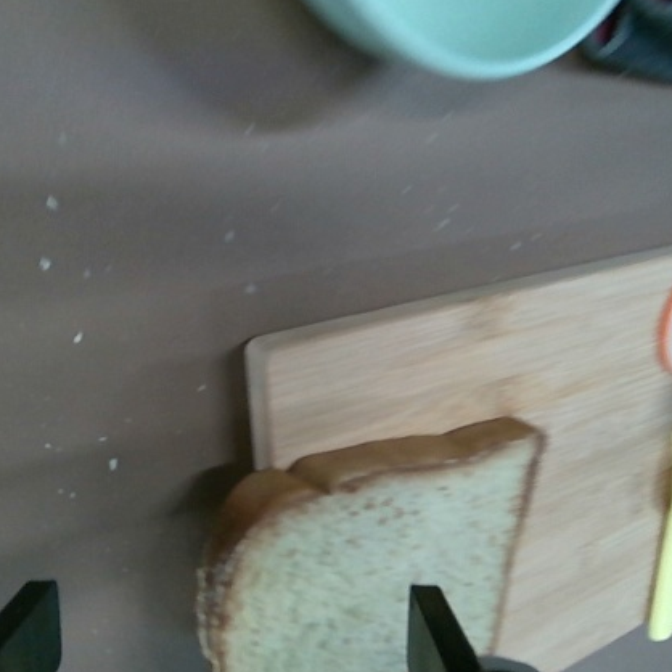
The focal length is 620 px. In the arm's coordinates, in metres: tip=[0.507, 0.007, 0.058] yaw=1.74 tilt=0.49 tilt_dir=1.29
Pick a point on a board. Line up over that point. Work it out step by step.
Board: pixel (534, 389)
Going straight down, the gripper lands at: (165, 491)
Error right in the picture ≈ 0.160 m
Error up in the picture ≈ 0.015 m
Picture right, in the arm's axes = (cos(yaw), sin(yaw)) = (cos(1.74), sin(1.74)) = (-0.168, 0.986)
Picture up, in the arm's axes = (-sin(yaw), cos(yaw)) = (-0.986, -0.168)
Move = error right · picture right + error up · picture up = 0.160 · (-0.168, 0.986) + 0.015 · (-0.986, -0.168) = (-0.042, 0.155) m
Target = tip + move = (0.507, 0.007) + (-0.042, 0.155) = (0.465, 0.162) m
Length of the move = √((-0.042)² + 0.155²) = 0.161 m
Lined up before the move (within 0.02 m)? 0.161 ≥ 0.02, so no
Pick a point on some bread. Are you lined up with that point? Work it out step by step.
Bread: pixel (365, 558)
Going straight down, the gripper lands at: (165, 491)
Error right in the picture ≈ 0.062 m
Error up in the picture ≈ -0.028 m
Picture right, in the arm's axes = (cos(yaw), sin(yaw)) = (cos(1.74), sin(1.74)) = (-0.168, 0.986)
Picture up, in the arm's axes = (-sin(yaw), cos(yaw)) = (-0.986, -0.168)
Move = error right · picture right + error up · picture up = 0.062 · (-0.168, 0.986) + (-0.028) · (-0.986, -0.168) = (0.017, 0.066) m
Target = tip + move = (0.507, 0.007) + (0.017, 0.066) = (0.524, 0.073) m
Length of the move = √(0.017² + 0.066²) = 0.068 m
Lined up (within 0.02 m)? 0.068 ≥ 0.02, so no
